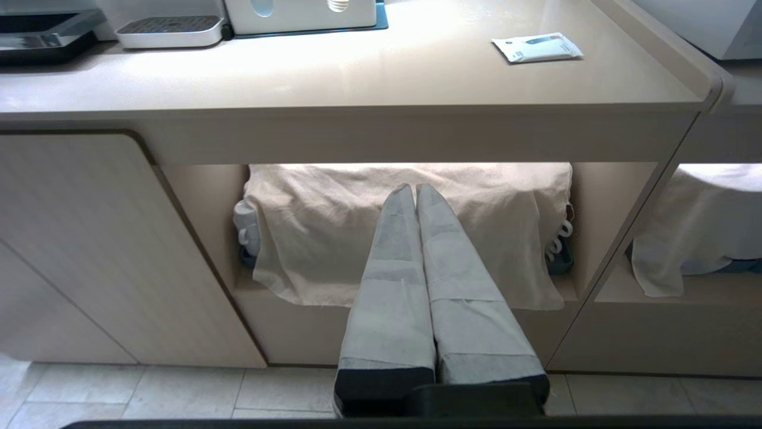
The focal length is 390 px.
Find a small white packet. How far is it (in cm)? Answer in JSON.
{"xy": [537, 47], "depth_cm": 64.5}
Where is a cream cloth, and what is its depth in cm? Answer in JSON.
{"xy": [333, 238], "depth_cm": 89.9}
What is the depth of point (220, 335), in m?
1.04
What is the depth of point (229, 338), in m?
1.05
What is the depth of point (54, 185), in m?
0.68
